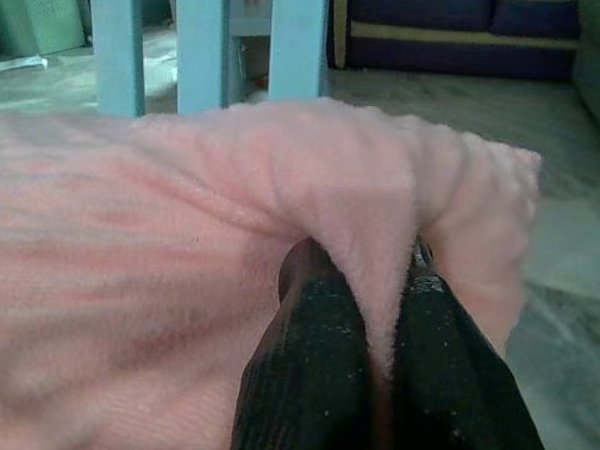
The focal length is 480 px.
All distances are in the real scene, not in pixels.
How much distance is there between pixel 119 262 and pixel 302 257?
2.07 inches

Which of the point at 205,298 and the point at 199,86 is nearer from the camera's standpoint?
the point at 205,298

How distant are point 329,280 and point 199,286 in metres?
0.045

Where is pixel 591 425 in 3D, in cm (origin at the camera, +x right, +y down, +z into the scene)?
(34.8, 24.0, 57.1)

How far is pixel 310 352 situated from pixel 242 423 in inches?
0.45

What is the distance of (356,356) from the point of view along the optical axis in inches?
2.41

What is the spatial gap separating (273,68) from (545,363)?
1.767 feet

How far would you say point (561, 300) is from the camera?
2.504 feet

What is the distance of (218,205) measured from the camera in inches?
4.50

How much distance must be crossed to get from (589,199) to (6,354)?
3.621ft

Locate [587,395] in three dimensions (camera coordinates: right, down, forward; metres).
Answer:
(0.365, 0.217, 0.605)

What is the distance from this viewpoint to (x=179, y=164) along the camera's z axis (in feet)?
0.426

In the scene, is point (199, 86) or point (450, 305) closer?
point (450, 305)

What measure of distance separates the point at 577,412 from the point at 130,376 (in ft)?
2.124

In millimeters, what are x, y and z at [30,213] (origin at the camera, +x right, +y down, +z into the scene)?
(-71, -3, 131)

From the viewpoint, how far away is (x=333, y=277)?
0.072m

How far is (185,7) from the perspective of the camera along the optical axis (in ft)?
1.392

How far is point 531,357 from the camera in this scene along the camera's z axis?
663 millimetres

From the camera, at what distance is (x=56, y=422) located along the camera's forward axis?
9.1cm

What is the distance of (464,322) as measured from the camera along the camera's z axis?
67 millimetres

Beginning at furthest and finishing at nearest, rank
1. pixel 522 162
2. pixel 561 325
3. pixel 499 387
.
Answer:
pixel 561 325, pixel 522 162, pixel 499 387

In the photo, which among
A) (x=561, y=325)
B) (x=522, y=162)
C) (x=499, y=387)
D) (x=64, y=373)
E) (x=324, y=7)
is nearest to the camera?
(x=499, y=387)

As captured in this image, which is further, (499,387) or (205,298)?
(205,298)
